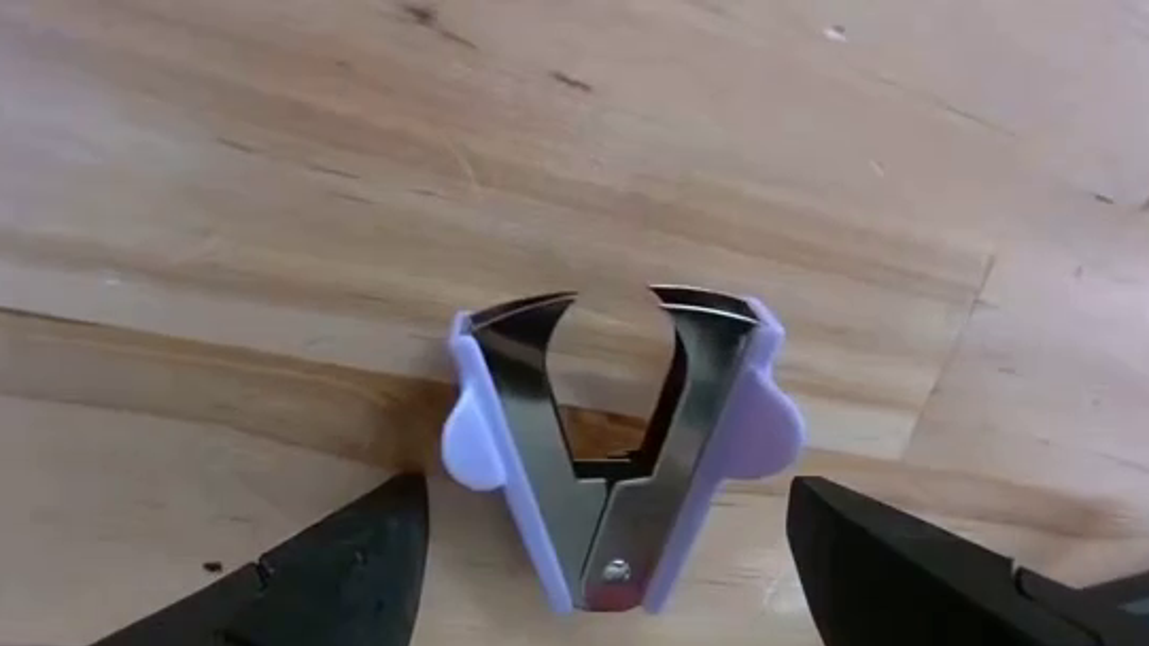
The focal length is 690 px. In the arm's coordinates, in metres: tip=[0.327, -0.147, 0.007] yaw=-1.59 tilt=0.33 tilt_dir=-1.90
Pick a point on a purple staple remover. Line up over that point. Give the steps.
Purple staple remover: at (608, 513)
Spot straight below the gripper: (608, 510)
Offset right in the image ≈ -0.002 m
Offset up in the image ≈ 0.004 m
Image right, in the arm's axes = (cos(yaw), sin(yaw)) = (cos(-1.59), sin(-1.59)) = (-0.019, -1.000)
Image up, in the arm's axes = (-sin(yaw), cos(yaw)) = (1.000, -0.019)
Move = offset right × image right + offset up × image up = -0.002 × (-0.019, -1.000) + 0.004 × (1.000, -0.019) = (0.004, 0.002) m
Target = tip + move = (0.327, -0.147) + (0.004, 0.002) = (0.331, -0.145) m
Length of the move = √(0.004² + 0.002²) = 0.004 m
Already lined up (within 0.02 m)? 0.004 < 0.02, so yes
